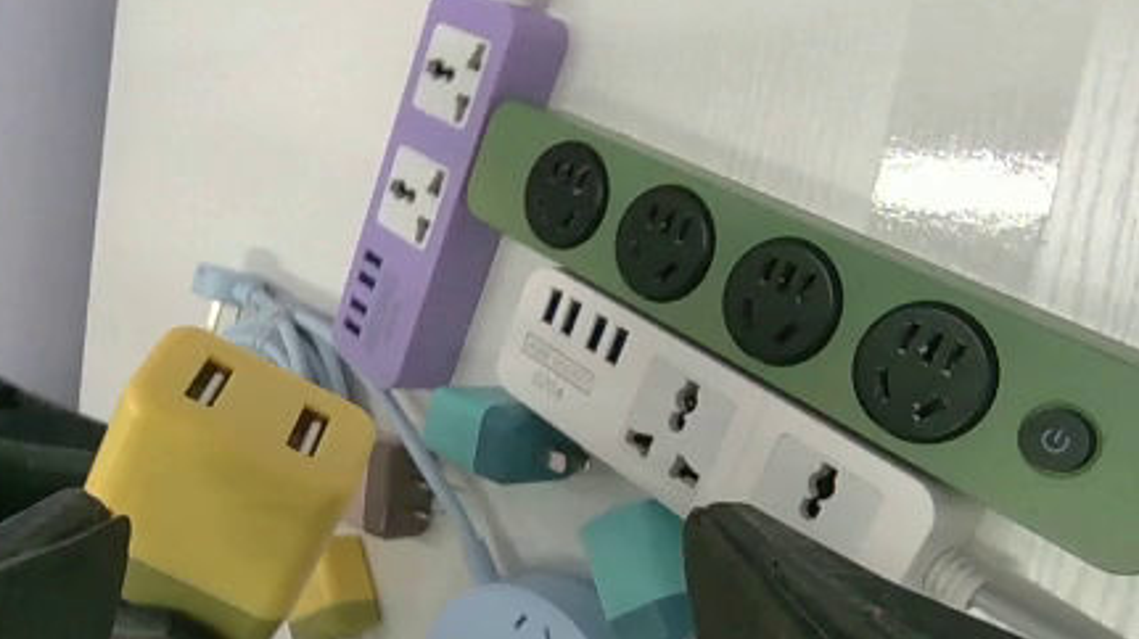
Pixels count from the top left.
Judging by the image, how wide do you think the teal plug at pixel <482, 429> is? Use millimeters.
28mm
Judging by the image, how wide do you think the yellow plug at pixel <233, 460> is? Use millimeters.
39mm
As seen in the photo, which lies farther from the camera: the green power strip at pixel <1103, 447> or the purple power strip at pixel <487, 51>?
the purple power strip
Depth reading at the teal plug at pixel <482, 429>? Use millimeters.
367mm
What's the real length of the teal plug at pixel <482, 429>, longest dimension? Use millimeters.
60mm
